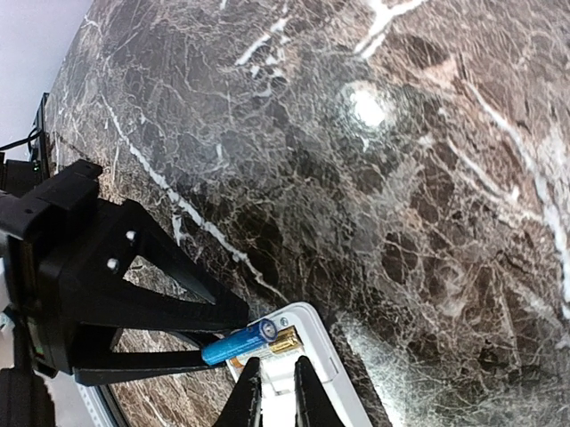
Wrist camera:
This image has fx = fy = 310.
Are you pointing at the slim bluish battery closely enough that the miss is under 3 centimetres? yes
